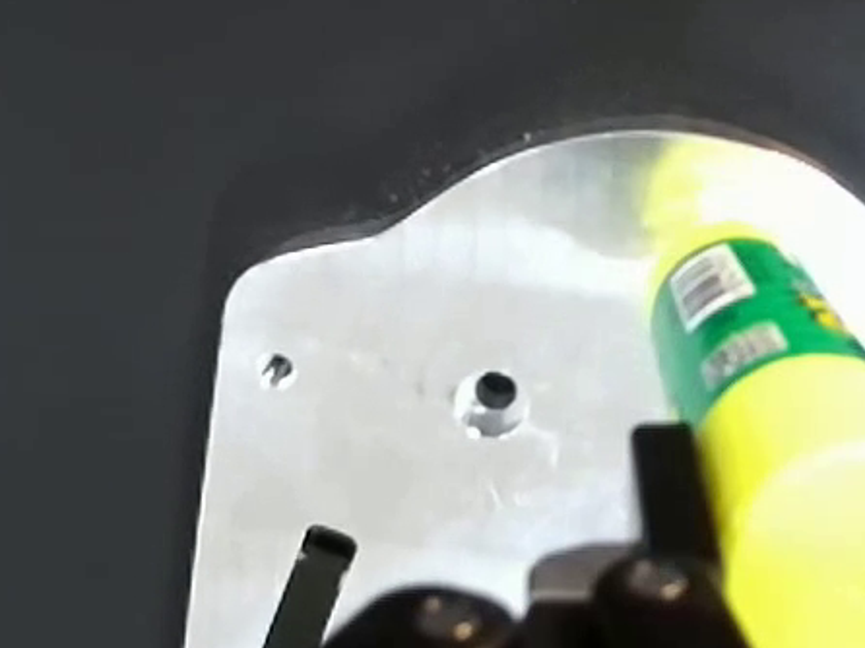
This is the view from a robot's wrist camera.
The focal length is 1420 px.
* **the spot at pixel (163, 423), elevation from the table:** 0.0 in
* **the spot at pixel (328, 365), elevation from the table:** 0.6 in
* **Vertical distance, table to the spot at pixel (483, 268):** 0.6 in
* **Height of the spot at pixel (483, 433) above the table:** 0.6 in
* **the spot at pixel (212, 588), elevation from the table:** 0.7 in
